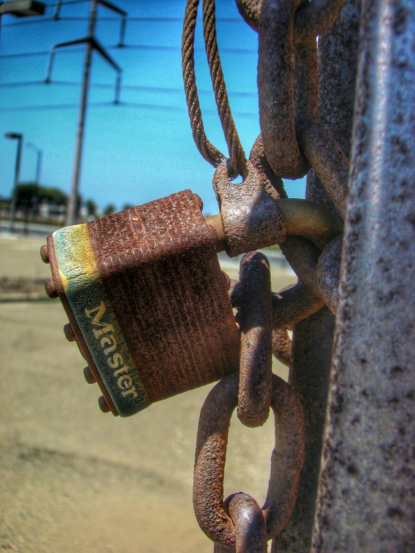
**For a 0.1 m opening, is the padlock located at (145, 301) narrow enough?
[a] No [b] Yes**
b

